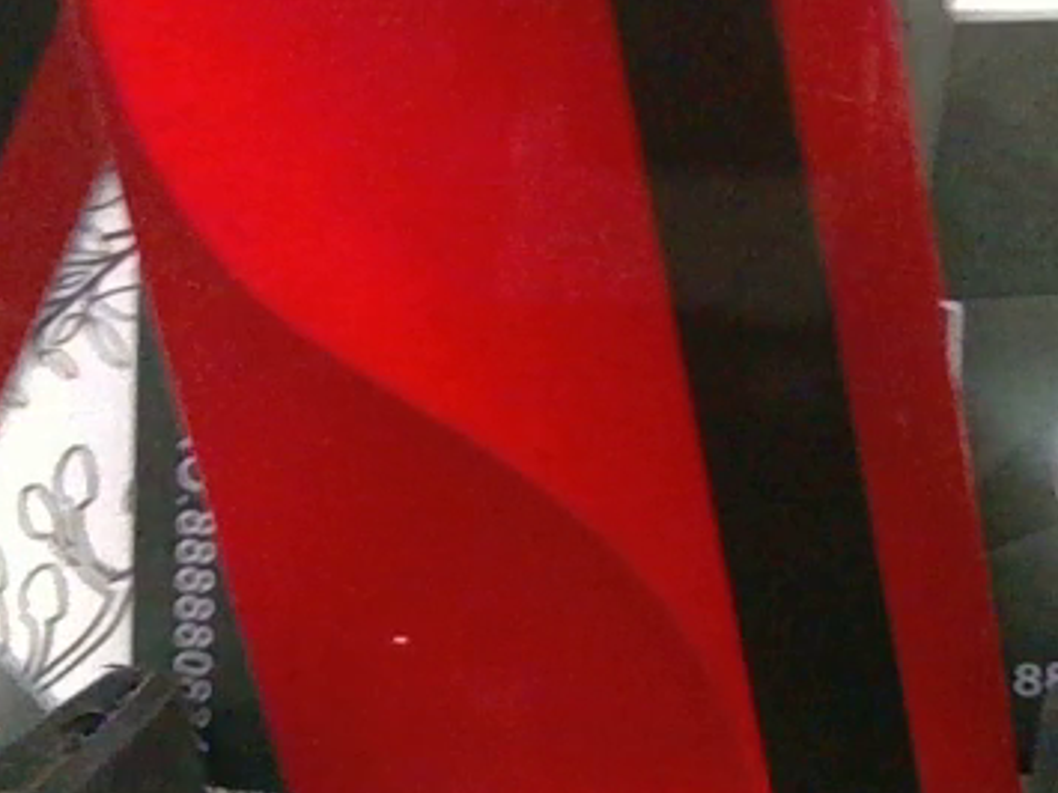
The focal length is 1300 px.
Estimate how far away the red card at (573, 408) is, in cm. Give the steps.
Actual size ≈ 5.2 cm
Edge pixels: (210, 488), (940, 329)
Size in pixels = √((940 − 210)² + (488 − 329)²) = 747 px
Distance = focal length × actual size / size in pixels = 1300 × 5.2 / 747 = 9.0 cm
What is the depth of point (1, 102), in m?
0.091
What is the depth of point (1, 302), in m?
0.095
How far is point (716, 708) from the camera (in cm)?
9.1
